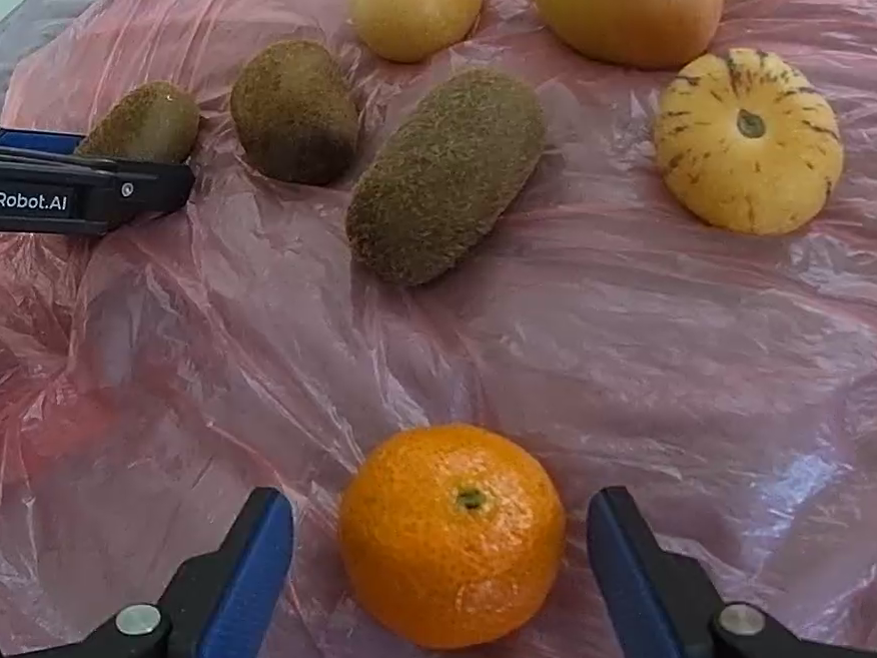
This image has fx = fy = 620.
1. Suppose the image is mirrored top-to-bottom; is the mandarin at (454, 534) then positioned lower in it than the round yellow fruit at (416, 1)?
no
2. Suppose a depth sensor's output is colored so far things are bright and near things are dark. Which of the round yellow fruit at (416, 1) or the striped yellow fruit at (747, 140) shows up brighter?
the round yellow fruit
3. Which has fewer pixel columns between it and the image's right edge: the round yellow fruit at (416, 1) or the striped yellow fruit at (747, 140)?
the striped yellow fruit
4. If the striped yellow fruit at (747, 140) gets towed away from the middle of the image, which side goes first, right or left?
right
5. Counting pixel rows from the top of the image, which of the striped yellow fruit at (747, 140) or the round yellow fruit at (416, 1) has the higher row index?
the striped yellow fruit
